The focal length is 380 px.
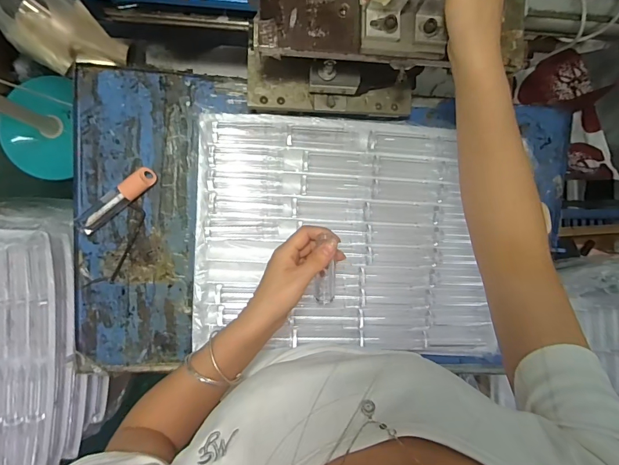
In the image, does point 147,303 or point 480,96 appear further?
point 147,303

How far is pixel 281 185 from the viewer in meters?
0.47

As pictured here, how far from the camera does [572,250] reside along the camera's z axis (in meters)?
0.76

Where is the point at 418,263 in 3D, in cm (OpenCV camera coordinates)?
(14.5, 4.1, 50.5)

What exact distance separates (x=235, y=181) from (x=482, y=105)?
0.925 feet

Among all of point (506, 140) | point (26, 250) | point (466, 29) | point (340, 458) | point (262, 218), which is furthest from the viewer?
point (26, 250)

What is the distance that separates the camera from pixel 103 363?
0.51 m

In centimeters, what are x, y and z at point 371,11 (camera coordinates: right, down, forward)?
(5.4, -19.0, 32.6)

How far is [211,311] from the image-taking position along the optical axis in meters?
0.49

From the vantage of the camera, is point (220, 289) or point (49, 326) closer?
point (220, 289)

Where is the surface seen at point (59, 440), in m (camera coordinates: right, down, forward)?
(-0.432, 0.359, 0.654)

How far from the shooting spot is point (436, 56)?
34.7cm

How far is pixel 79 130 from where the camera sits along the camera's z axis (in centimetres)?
47.4

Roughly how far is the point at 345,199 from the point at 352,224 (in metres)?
0.03

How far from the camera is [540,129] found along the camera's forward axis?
1.764 ft

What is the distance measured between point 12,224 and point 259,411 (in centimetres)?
61.7

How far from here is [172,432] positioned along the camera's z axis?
35.9 centimetres

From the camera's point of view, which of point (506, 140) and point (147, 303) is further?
point (147, 303)

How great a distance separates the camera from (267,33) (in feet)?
1.11

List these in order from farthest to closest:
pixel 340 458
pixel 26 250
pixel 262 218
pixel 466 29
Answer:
1. pixel 26 250
2. pixel 262 218
3. pixel 466 29
4. pixel 340 458

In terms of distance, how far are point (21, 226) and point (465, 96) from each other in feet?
2.29

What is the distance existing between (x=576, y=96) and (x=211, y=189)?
20.71 inches

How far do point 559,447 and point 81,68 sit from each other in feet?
1.93
